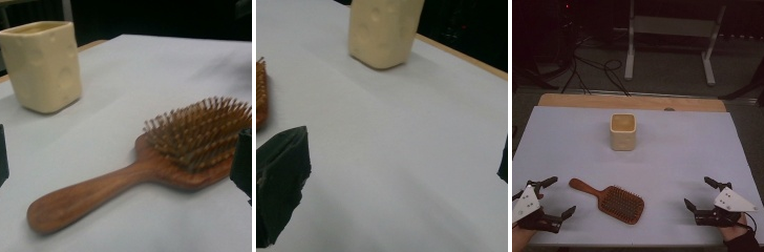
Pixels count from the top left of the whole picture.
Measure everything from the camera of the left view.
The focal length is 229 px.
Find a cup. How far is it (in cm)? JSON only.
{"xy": [40, 65], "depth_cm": 28.4}
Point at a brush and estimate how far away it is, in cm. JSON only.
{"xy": [168, 152], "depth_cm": 20.4}
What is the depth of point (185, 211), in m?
0.18
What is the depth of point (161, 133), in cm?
22.0
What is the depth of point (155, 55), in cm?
51.6
